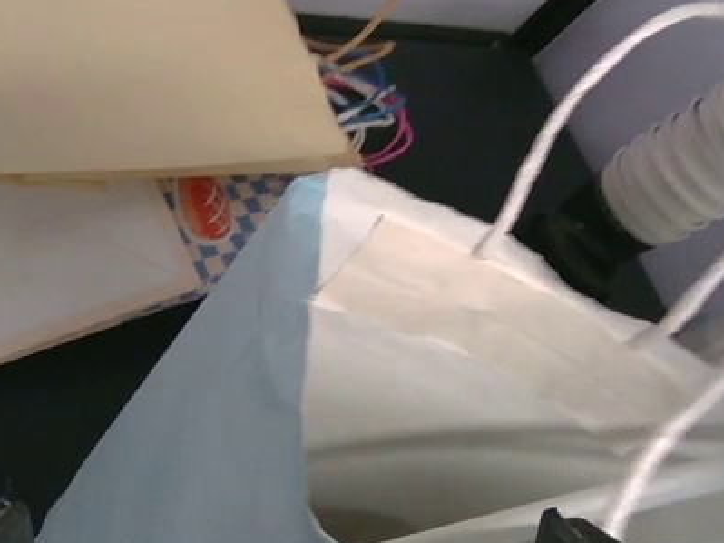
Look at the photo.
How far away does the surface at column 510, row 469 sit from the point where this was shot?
310 millimeters
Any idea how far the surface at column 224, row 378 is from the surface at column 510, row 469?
173 millimeters
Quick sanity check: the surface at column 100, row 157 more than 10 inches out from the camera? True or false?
true
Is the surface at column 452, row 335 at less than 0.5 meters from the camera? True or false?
true
